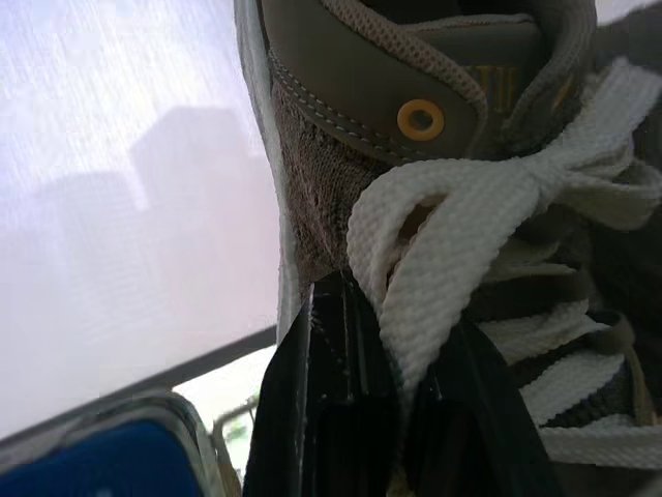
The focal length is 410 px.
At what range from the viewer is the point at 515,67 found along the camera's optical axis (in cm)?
8.3

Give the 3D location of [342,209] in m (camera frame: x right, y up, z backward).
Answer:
(0.002, 0.008, -0.092)

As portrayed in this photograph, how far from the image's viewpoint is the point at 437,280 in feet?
0.21

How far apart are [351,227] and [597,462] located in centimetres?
6.6

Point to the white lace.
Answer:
(465,207)

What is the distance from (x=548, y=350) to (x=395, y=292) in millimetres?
42

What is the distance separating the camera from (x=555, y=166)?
0.07 m

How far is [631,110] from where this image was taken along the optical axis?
0.08m

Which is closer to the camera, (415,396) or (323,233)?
(415,396)

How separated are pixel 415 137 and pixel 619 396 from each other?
70mm

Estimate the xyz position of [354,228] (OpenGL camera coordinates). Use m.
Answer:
(0.004, 0.003, -0.078)

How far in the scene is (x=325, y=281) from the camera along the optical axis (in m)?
0.08

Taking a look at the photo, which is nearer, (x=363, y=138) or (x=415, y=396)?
(x=415, y=396)

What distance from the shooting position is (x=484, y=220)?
0.209 feet

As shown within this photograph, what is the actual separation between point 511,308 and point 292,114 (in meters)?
0.06

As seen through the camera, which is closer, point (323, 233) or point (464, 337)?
point (464, 337)

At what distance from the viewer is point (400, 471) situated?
2.64 inches

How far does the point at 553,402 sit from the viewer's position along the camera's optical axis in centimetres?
8.4
